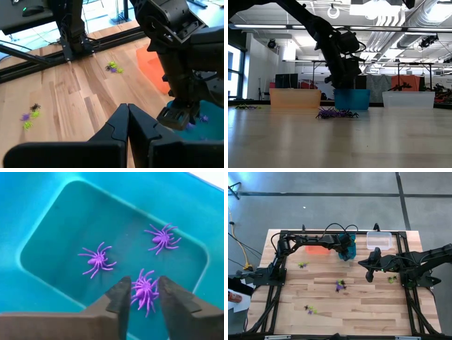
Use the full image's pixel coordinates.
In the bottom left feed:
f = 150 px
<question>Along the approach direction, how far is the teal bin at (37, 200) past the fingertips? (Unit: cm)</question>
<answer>Roughly 6.0 centimetres.</answer>
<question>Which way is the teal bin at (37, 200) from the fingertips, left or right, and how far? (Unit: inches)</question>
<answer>For the teal bin at (37, 200): 4.1 inches left.</answer>
